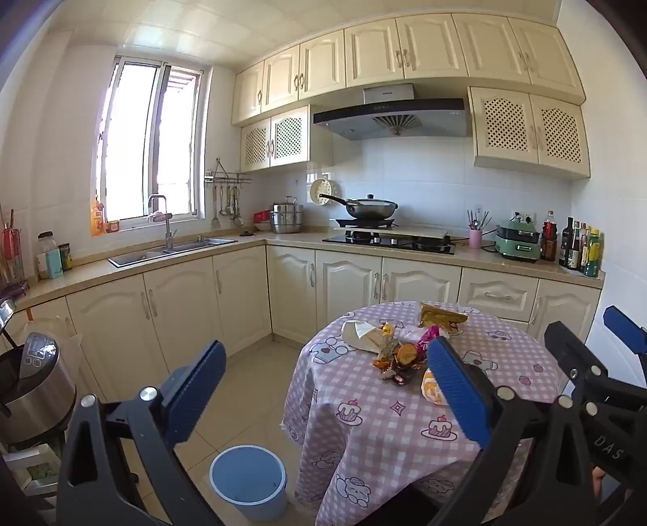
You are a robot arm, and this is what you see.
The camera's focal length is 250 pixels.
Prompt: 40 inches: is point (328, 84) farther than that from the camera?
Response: yes

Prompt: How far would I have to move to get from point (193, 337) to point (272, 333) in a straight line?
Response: Approximately 686 millimetres.

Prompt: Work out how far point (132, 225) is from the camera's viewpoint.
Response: I'd estimate 1315 millimetres.

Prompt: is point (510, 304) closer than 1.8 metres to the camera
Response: yes

